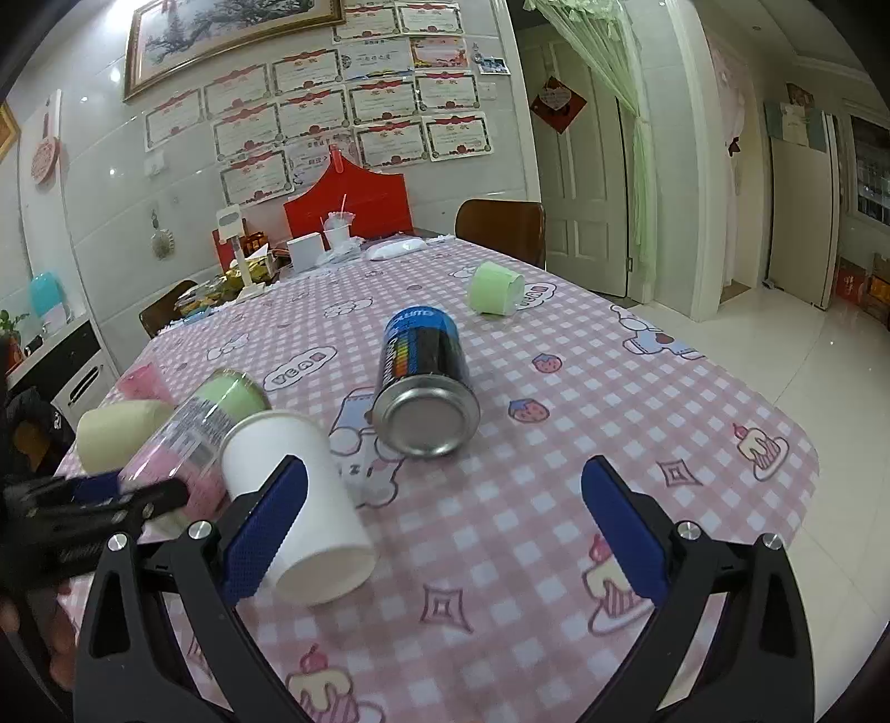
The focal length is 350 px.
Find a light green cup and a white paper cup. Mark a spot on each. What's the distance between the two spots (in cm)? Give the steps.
Light green cup: at (495, 290), depth ≈ 35.9 cm
White paper cup: at (326, 519), depth ≈ 13.0 cm
Offset in the image plane ≈ 18.0 cm
Depth offset = 35.9 − 13.0 = 22.9 cm
Distance = √(offset in the image plane² + depth offset²) = √(18.0² + 22.9²) = 29.1 cm
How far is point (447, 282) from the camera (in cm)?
52.9
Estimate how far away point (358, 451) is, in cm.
23.7
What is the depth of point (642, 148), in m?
1.451
